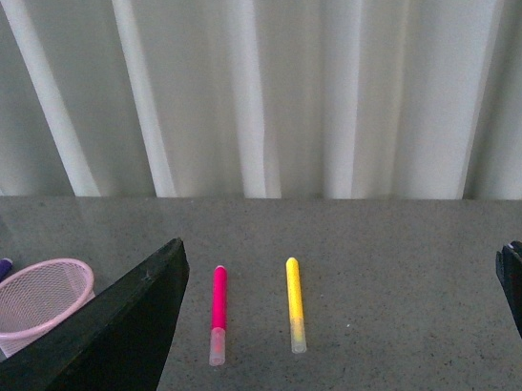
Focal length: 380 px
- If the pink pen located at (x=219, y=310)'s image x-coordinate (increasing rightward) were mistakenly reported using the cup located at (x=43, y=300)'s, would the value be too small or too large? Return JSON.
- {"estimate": "too small"}
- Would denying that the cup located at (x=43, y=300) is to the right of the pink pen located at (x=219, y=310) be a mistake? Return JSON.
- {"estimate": "no"}
